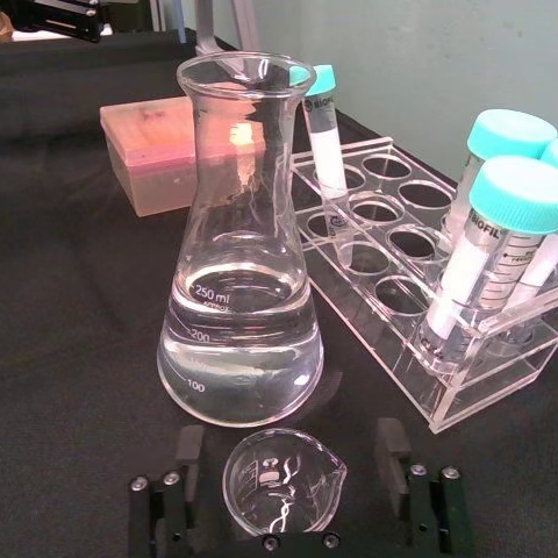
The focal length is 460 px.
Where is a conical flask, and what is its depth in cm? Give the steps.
Position in the image: (241, 292)
Edges: (240, 51), (240, 428)
Apparent span = 428 − 51 = 377 px
Real span ≈ 15.7 cm
Distance from the camera = focal length × real span / apparent span = 460 × 15.7 / 377 = 19.2 cm
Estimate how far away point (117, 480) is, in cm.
19.6
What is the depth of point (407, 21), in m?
0.721
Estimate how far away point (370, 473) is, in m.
0.207
